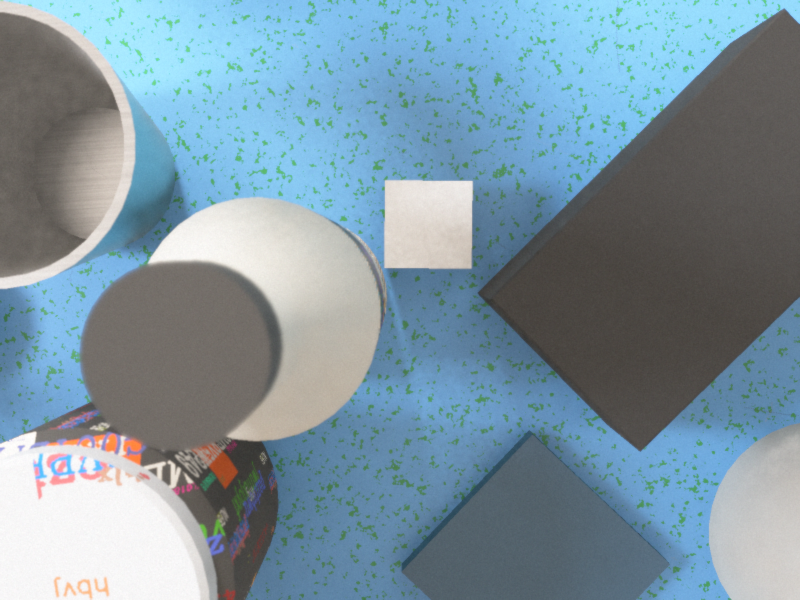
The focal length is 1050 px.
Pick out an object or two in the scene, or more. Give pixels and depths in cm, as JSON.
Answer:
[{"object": "bottle", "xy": [235, 330], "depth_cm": 16.4}, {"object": "cup", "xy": [70, 152], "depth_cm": 38.9}]

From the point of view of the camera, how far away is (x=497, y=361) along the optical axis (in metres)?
0.396

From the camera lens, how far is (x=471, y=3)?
0.391 metres

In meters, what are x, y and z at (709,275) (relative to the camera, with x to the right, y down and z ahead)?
(0.100, -0.008, 0.339)

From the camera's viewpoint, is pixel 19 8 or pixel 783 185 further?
pixel 783 185

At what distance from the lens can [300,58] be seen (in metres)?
0.392

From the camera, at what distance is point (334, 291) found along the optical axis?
23.5cm

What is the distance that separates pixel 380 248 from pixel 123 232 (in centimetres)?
10.6

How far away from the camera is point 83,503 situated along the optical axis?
0.269m

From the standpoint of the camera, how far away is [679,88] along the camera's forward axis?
0.392 m

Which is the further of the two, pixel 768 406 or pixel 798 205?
pixel 768 406

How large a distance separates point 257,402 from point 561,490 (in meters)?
0.244

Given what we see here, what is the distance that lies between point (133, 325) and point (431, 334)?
238 mm

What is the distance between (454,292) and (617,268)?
7.6 centimetres

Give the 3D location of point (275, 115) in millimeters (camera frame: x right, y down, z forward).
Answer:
(-47, -69, 392)

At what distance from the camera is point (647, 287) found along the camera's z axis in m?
0.339

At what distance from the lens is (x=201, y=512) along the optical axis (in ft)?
0.940

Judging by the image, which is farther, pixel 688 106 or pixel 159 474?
pixel 688 106
